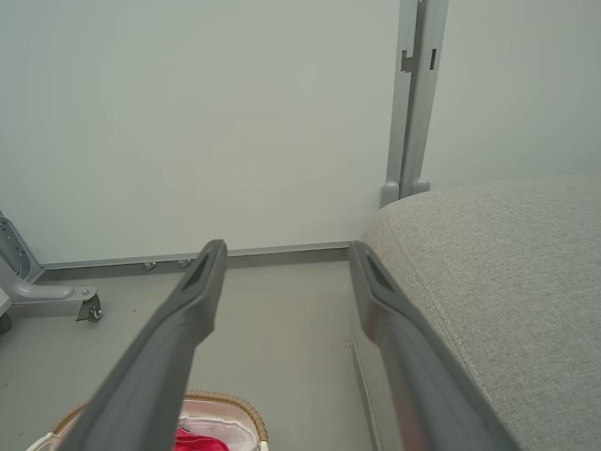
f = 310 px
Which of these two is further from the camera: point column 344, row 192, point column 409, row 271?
Point column 344, row 192 is more distant.
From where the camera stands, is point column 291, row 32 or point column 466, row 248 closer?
Closer: point column 466, row 248
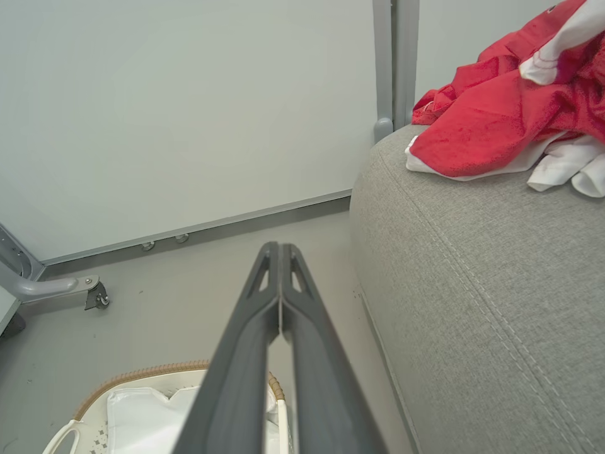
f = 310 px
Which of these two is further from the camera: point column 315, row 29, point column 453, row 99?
Point column 315, row 29 is more distant.
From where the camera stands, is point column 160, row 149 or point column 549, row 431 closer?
Closer: point column 549, row 431
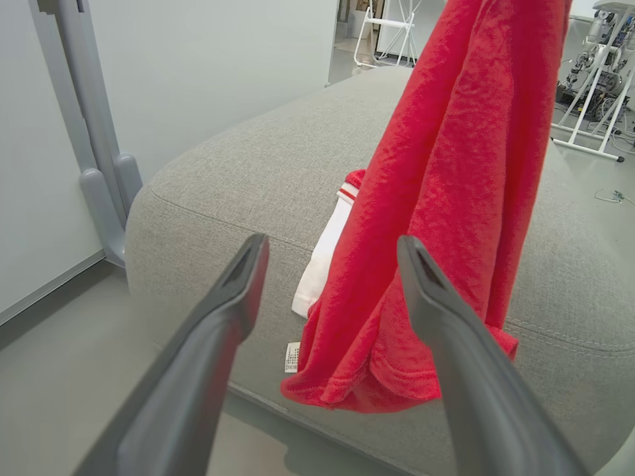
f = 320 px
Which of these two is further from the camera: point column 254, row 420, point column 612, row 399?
Point column 254, row 420 is more distant.
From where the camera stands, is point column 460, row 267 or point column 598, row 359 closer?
Closer: point column 460, row 267
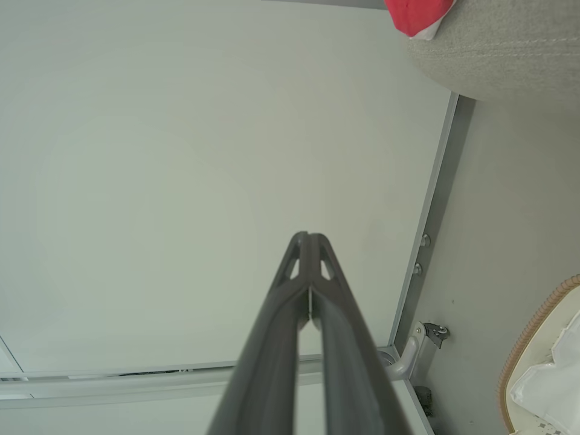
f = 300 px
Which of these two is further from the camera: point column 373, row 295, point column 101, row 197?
Point column 373, row 295 is more distant.
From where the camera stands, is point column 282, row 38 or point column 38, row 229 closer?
Closer: point column 282, row 38
